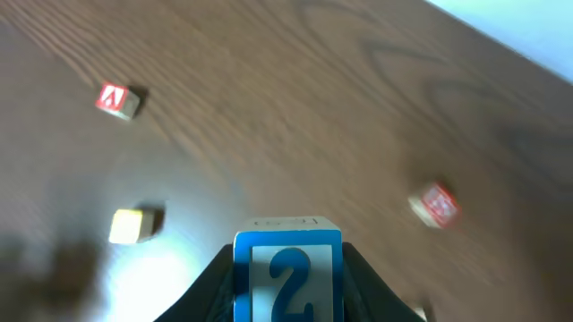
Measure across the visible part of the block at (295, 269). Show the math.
True size ≈ 2.9 cm
Edge pixels: (234, 269), (342, 269)
Size in the image = 342 − 234 = 108 px
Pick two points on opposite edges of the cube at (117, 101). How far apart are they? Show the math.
True size ≈ 3.5 cm
Edge pixels: (113, 113), (124, 86)
Size in the image = √((124 − 113)² + (113 − 86)²) = 29 px
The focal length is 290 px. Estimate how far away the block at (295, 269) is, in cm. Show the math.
Distance = focal length × true size ÷ size in the image = 290 × 2.9 ÷ 108 = 7.8 cm
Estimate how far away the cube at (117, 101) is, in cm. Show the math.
Distance = focal length × true size ÷ size in the image = 290 × 3.5 ÷ 29 = 35.0 cm
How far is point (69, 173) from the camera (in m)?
0.356
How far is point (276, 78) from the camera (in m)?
0.371
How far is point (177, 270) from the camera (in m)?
0.334
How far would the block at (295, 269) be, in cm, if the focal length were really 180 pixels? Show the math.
Distance = focal length × true size ÷ size in the image = 180 × 2.9 ÷ 108 = 4.8 cm
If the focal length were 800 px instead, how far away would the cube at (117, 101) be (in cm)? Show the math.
Distance = focal length × true size ÷ size in the image = 800 × 3.5 ÷ 29 = 96.6 cm
